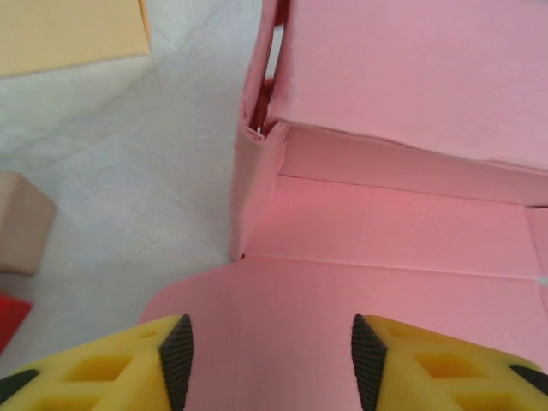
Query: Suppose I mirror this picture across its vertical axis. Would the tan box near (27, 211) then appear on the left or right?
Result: right
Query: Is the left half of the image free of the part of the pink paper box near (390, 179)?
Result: yes
